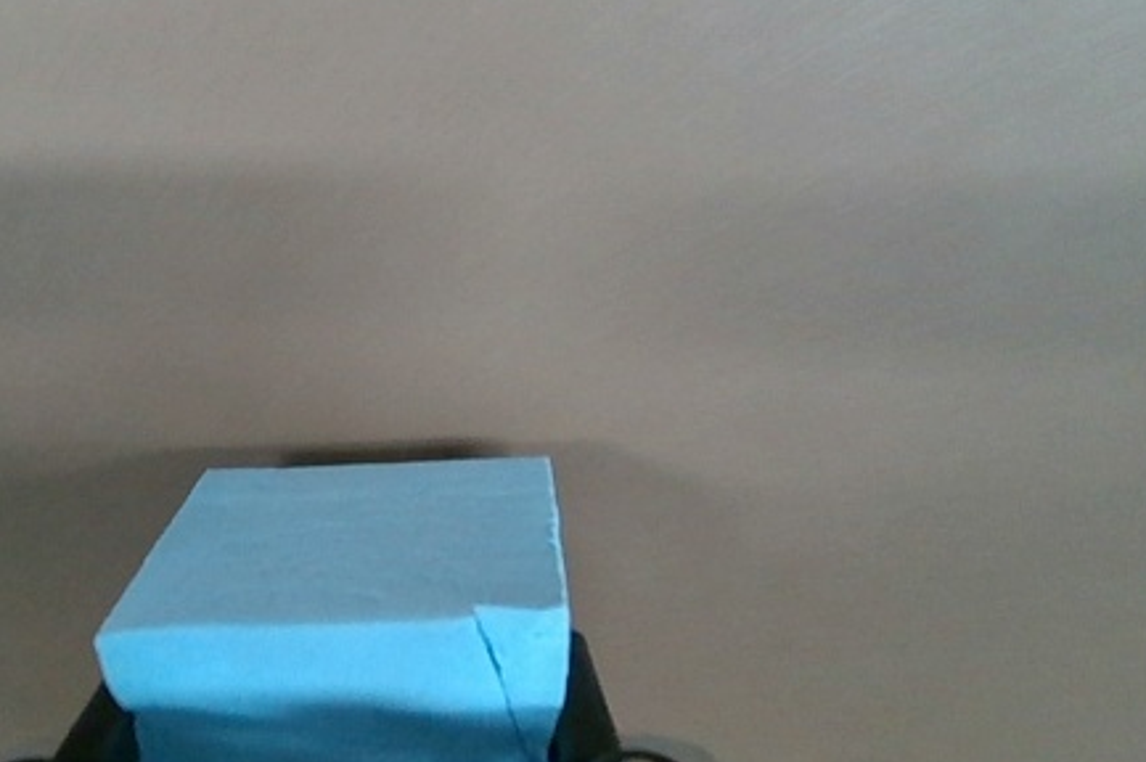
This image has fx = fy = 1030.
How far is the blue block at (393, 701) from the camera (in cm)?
13.3
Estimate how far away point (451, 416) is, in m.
0.199
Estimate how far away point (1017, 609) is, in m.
0.200
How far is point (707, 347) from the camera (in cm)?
19.4
